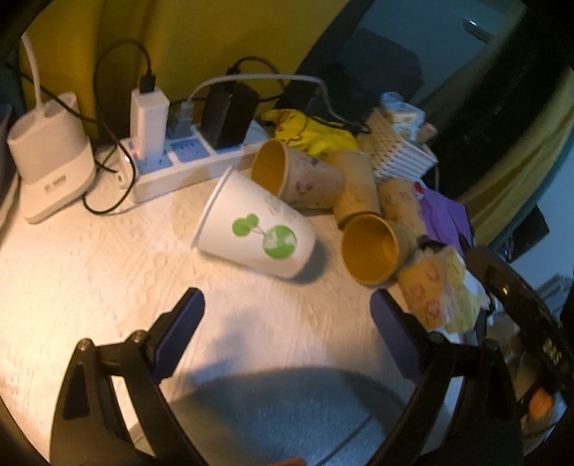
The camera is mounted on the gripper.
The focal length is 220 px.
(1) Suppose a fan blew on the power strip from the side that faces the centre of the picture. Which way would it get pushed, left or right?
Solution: left
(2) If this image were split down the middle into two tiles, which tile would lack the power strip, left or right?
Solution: right
